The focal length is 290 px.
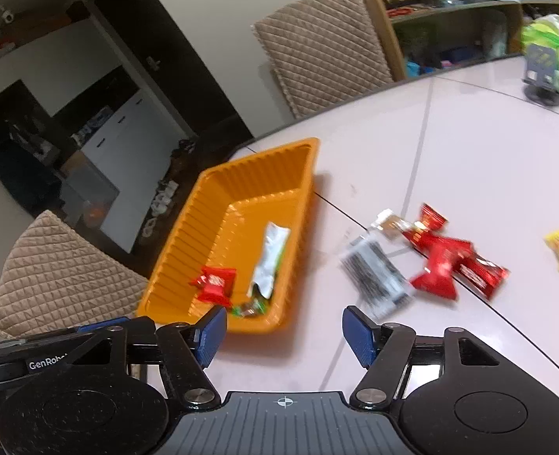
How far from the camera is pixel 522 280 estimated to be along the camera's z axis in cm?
20.7

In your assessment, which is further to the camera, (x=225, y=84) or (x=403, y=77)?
(x=225, y=84)

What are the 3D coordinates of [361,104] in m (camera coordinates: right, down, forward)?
(0.164, -0.250, 0.539)

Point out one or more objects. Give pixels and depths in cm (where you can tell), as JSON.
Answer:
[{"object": "clear dark-printed sachet", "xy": [376, 274]}, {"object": "pale glossy desk", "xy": [481, 134], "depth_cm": 34.2}]

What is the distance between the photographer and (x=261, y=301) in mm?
325

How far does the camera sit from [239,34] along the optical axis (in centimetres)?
111.9

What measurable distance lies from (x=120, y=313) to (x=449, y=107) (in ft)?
3.56

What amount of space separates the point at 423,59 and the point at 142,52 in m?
2.73

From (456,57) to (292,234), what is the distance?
4.051 ft

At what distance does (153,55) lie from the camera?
246.6cm

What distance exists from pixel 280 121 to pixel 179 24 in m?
0.74

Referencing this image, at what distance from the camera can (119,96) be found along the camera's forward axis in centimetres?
234.8

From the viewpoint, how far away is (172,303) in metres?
0.38

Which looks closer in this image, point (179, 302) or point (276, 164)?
point (179, 302)

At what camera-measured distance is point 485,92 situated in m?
0.39

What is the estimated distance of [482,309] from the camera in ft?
0.71

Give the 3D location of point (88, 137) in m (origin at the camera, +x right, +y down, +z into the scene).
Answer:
(-1.599, -0.767, 1.987)
